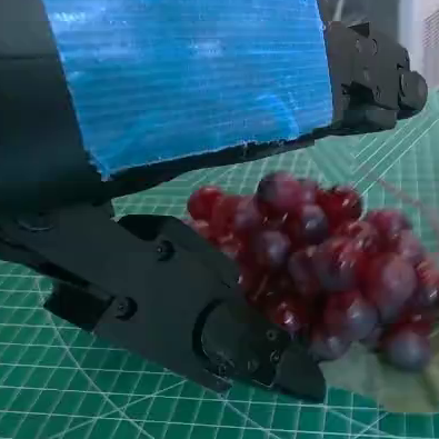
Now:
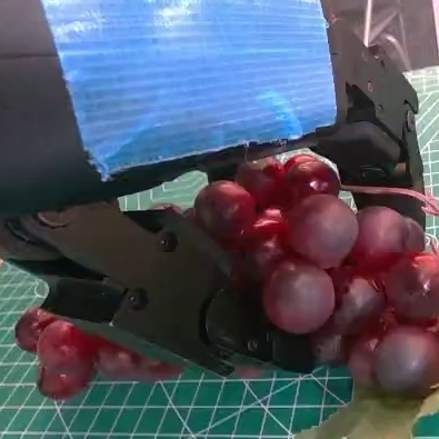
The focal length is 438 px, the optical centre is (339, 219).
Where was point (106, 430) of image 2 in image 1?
[114, 369]
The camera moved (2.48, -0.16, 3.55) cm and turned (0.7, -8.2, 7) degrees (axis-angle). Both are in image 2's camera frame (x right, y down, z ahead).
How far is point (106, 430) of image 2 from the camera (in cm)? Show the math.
Match in image 1: (114, 369)
Lens distortion: small
With the camera's turn undone = (114, 369) rotated by (-0.7, 8.2, -7) degrees = (206, 388)
Disparity in x = 206 - 106 = 100 px
Pixels from centre = 206 - 339 = -133 px
Depth = (focal length * move right - pixels from centre * move ahead) / disparity = (438 * 2.48 - (-133) * 3.55) / 100 = (1086.24 - (-472.15)) / 100 = 1558.39 / 100 = 15.6 cm
